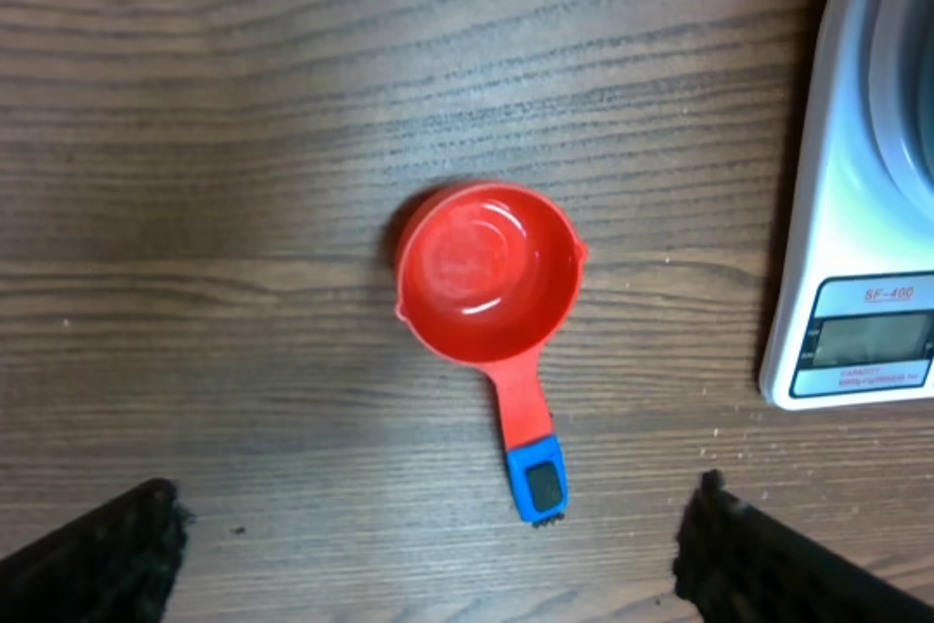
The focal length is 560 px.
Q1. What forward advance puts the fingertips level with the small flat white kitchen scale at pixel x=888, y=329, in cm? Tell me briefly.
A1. 13.6cm in the pointing direction.

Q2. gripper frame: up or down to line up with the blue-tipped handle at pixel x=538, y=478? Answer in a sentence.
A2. You'd move down.

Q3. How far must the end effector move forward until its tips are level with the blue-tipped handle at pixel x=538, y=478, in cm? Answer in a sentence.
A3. That'd be 10.6cm.

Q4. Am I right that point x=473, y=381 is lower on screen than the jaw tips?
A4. No.

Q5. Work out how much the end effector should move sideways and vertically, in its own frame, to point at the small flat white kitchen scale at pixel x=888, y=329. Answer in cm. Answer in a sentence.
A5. You'd move 18.8cm to the right and 3.7cm down.

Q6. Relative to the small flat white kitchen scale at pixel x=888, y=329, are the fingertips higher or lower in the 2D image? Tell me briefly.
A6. In the 2D image, the fingertips appear lower than the small flat white kitchen scale at pixel x=888, y=329.

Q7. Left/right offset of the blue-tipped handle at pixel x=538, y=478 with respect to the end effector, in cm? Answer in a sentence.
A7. It's 4.0cm to the right.

